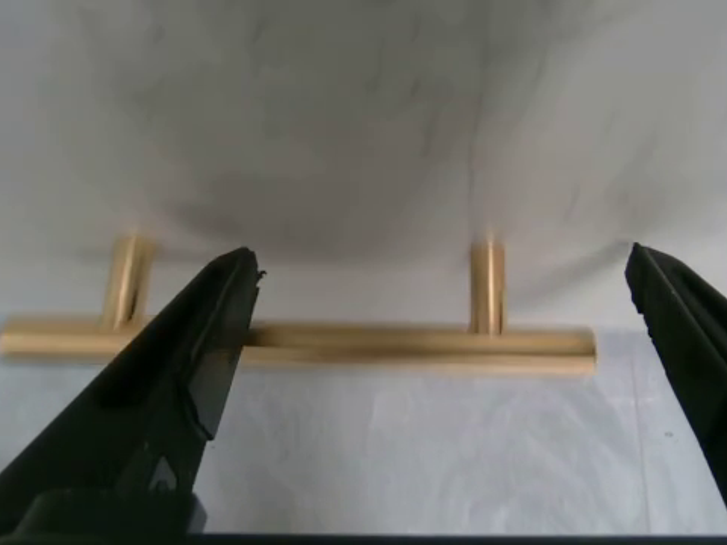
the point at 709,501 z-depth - 480 mm
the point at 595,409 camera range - 513 mm
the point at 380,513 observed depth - 500 mm
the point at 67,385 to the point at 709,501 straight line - 698 mm
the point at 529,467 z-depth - 504 mm
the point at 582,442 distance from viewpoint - 506 mm
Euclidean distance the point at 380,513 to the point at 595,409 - 251 mm
